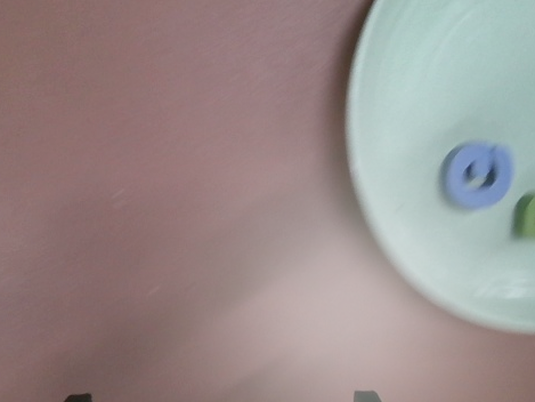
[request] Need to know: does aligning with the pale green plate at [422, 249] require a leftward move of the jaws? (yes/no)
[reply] No.
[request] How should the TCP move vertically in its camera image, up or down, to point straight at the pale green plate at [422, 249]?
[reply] Up.
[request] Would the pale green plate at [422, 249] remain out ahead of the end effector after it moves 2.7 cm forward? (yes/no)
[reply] Yes.
